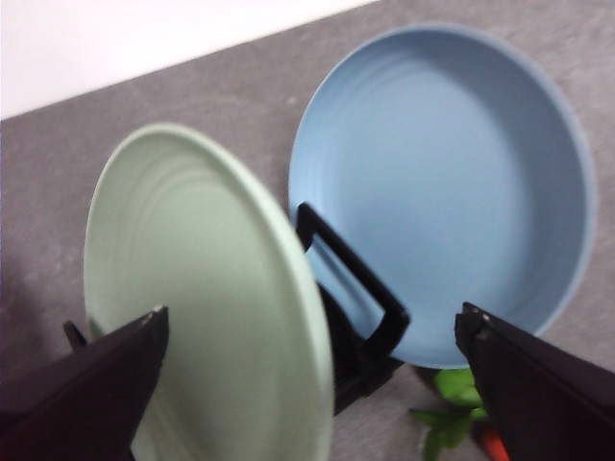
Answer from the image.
Along where the gripper points, the separation between its tips and the green plate located at (201, 297) is 8 centimetres.
In the photo, the green plate located at (201, 297) is found to the left of the gripper.
